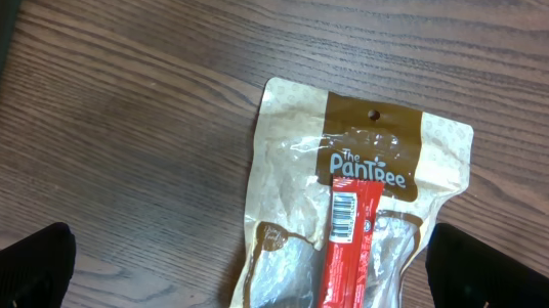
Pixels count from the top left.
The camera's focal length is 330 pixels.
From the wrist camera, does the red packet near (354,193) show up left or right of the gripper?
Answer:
Right
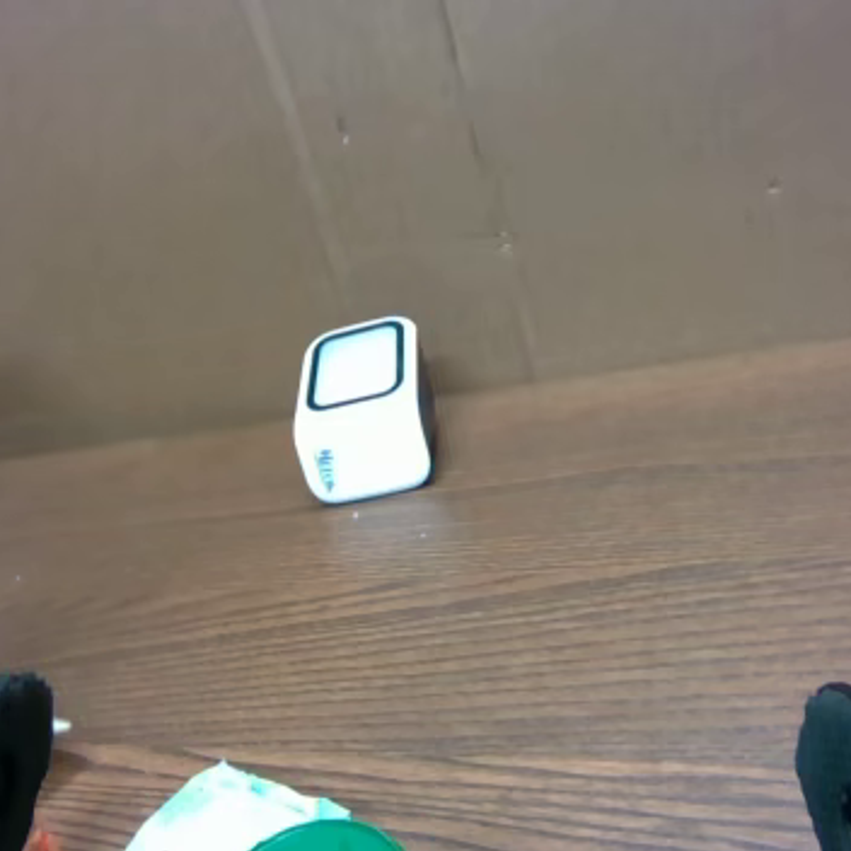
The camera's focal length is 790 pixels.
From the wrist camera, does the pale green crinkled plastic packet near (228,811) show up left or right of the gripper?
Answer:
Left
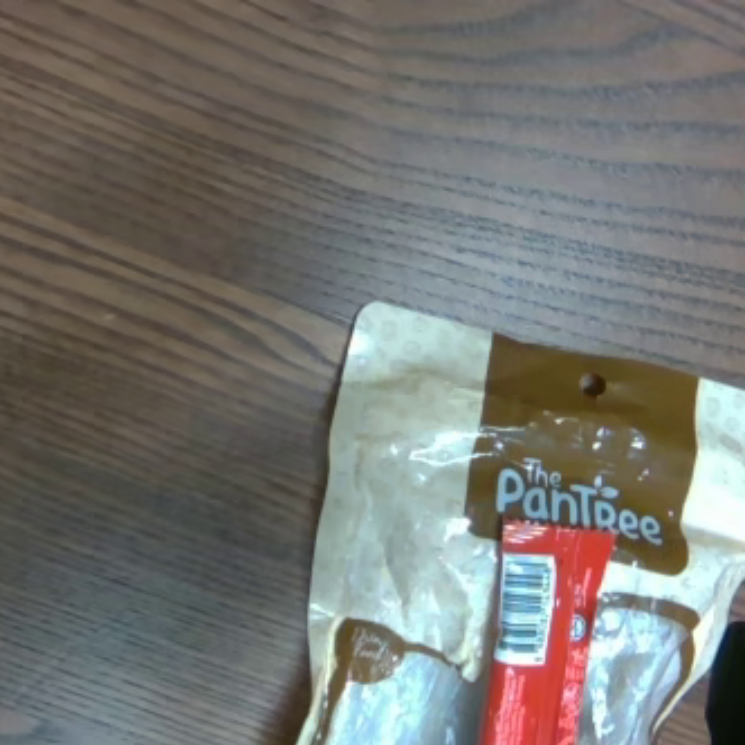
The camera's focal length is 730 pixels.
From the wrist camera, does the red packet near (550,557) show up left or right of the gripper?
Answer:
Right
